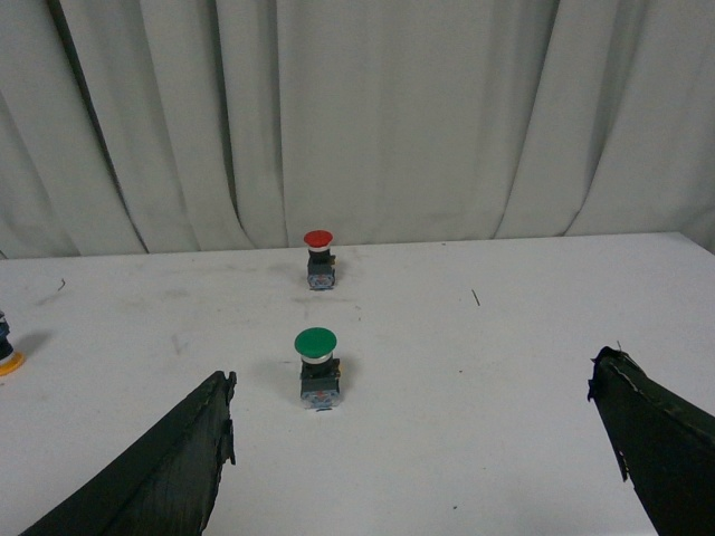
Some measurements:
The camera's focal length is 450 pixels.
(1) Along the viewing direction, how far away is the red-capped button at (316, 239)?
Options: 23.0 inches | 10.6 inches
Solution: 23.0 inches
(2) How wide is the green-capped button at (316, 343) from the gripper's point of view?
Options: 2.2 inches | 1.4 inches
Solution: 1.4 inches
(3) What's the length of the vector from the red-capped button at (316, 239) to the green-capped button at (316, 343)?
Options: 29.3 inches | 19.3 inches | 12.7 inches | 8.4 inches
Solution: 8.4 inches
